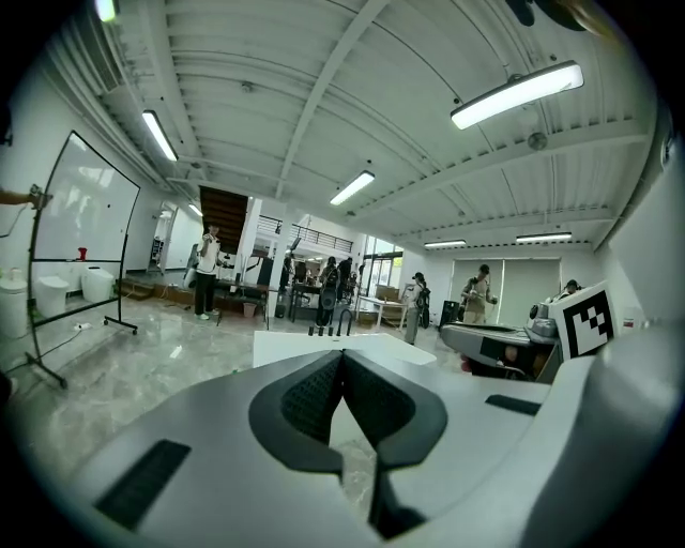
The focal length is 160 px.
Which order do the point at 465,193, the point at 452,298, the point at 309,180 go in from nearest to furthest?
the point at 465,193 → the point at 309,180 → the point at 452,298

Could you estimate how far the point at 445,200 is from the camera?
8.880 ft

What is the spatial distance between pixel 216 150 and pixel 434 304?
7289 millimetres

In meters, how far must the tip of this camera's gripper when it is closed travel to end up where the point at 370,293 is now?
5.50

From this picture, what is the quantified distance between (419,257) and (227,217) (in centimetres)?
625.5

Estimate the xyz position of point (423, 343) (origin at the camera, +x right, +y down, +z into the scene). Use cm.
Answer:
(200.9, 177.0, 358.2)

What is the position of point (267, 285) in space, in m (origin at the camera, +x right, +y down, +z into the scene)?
(-1.864, 0.341, 3.827)

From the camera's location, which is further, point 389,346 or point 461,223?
point 461,223

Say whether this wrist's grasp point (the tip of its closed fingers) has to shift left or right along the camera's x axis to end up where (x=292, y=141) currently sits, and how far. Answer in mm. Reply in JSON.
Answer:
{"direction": "left", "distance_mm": 672}

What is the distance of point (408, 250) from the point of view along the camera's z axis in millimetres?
5399

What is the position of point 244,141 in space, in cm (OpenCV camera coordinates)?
(-155.6, -208.1, 195.3)

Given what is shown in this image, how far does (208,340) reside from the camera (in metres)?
1.74

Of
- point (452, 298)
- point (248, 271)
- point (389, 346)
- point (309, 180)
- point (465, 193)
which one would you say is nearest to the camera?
point (389, 346)

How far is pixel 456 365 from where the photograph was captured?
2.42 metres

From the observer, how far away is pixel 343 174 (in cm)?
266.6

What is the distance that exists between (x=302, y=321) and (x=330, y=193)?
305.2 centimetres

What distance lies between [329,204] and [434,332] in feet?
16.40

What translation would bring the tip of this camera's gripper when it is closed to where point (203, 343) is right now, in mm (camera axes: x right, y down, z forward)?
(-1820, 888, 1542)

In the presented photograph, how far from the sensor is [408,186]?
256.8 cm

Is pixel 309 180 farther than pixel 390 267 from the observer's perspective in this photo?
No

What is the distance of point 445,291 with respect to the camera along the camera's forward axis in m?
5.14

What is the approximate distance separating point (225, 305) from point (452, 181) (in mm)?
4833

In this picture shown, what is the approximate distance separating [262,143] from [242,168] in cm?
82.3

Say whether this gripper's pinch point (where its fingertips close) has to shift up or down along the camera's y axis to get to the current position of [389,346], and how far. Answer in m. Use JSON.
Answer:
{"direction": "down", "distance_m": 0.714}

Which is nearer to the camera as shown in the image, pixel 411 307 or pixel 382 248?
pixel 411 307

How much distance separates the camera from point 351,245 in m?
5.74

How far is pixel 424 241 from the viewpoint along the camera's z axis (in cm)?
466.2
